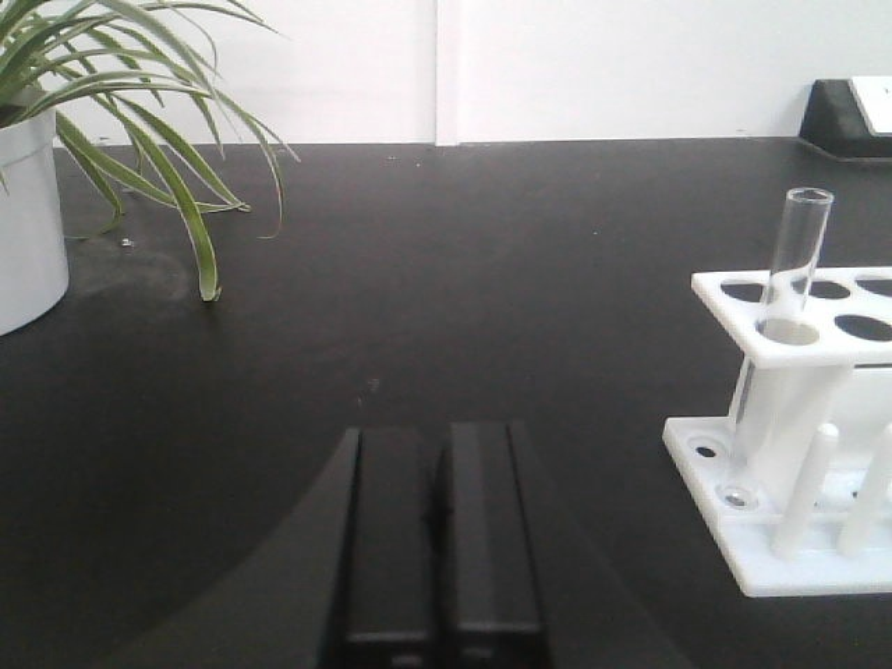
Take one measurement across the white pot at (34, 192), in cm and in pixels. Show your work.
Physical span ≈ 13.4 cm
Endpoints: (34, 116), (34, 319)
Apparent span = 319 - 116 = 203 px
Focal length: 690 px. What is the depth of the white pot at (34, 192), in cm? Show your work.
Distance = focal length × physical span / apparent span = 690 × 13.4 / 203 = 45.5 cm
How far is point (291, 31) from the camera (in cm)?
76.4
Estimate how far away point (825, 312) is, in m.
0.29
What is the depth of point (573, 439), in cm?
36.5
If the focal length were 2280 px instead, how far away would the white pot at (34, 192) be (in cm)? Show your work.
Distance = focal length × physical span / apparent span = 2280 × 13.4 / 203 = 150.5 cm
